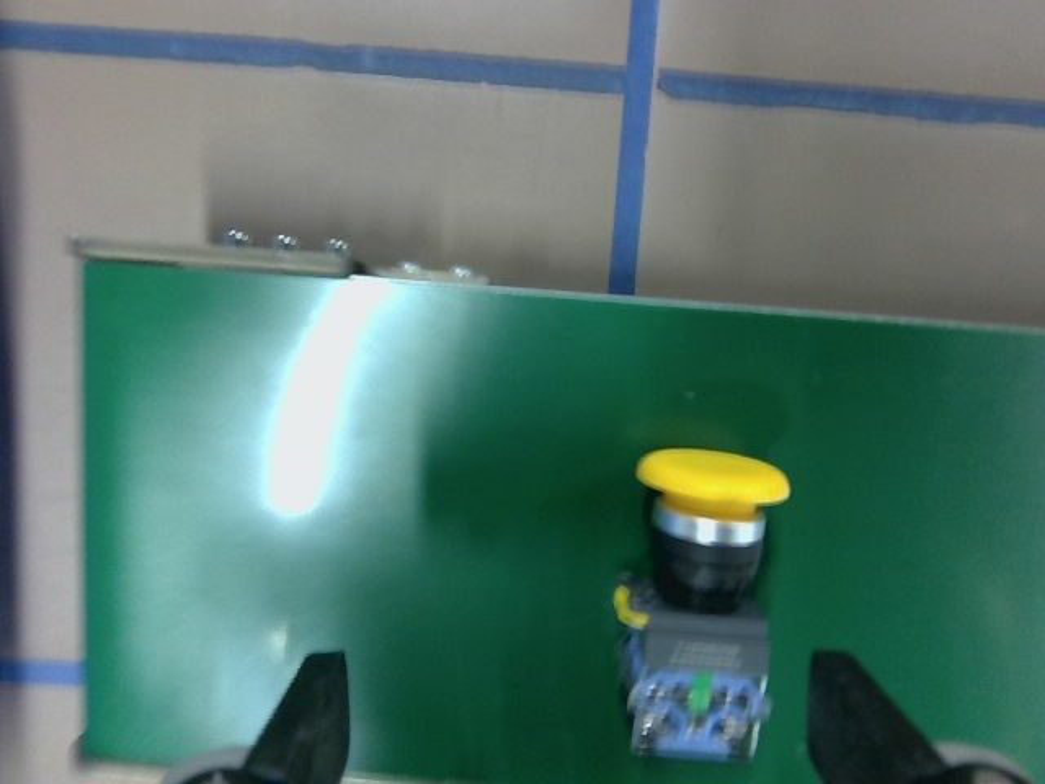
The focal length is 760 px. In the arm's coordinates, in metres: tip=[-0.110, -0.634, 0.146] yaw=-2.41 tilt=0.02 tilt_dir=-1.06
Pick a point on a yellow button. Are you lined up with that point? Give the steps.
Yellow button: pixel (724, 485)
Going straight down, the gripper lands at: (565, 557)
Gap right in the image ≈ 0.045 m
Gap up in the image ≈ 0.026 m
Image right, in the arm's axes = (cos(yaw), sin(yaw)) = (cos(-2.41), sin(-2.41)) = (-0.744, -0.668)
Image up, in the arm's axes = (-sin(yaw), cos(yaw)) = (0.668, -0.744)
Move = gap right × image right + gap up × image up = 0.045 × (-0.744, -0.668) + 0.026 × (0.668, -0.744) = (-0.016, -0.049) m
Goal = tip + move = (-0.110, -0.634) + (-0.016, -0.049) = (-0.126, -0.683) m
Length of the move = √((-0.016)² + (-0.049)²) = 0.052 m
Lined up (within 0.02 m)? 0.052 ≥ 0.02, so no
